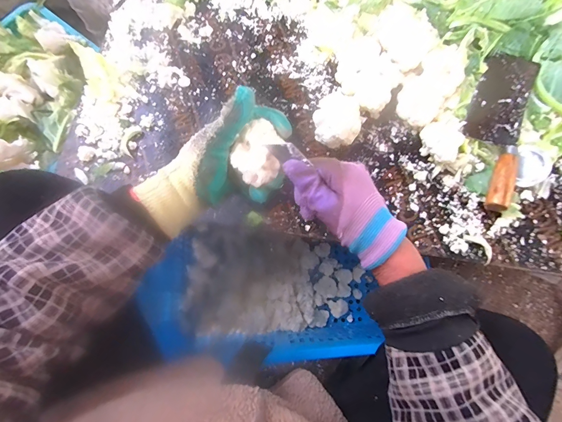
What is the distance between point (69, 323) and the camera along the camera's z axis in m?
0.294

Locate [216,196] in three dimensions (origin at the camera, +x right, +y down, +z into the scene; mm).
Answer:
(-72, -16, 350)

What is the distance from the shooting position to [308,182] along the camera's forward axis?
310 mm

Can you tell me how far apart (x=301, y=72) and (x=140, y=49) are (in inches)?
11.49

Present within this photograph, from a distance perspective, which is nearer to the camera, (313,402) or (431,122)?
(313,402)

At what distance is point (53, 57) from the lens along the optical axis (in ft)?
2.100

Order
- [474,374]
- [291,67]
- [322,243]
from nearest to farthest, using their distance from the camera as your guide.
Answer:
[474,374], [291,67], [322,243]

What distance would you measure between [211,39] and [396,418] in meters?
0.627

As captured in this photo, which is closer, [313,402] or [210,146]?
[210,146]

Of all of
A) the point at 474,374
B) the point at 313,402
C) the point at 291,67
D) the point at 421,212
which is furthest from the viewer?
the point at 291,67

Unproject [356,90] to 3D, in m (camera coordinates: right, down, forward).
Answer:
(0.122, -0.194, 0.508)

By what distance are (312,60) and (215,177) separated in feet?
1.166

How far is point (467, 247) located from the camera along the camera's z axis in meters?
0.482

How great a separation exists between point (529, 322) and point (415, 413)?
796mm

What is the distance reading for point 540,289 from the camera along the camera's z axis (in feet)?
2.871

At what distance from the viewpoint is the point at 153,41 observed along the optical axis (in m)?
0.574

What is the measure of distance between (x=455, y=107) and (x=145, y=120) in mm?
521

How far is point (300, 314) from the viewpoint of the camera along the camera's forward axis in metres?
0.738

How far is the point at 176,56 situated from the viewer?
1.862 feet

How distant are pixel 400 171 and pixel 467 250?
0.157 metres

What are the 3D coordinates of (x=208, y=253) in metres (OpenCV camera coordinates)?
(-0.191, 0.112, 0.828)

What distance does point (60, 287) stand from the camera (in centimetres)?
28.4

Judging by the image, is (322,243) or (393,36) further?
(322,243)
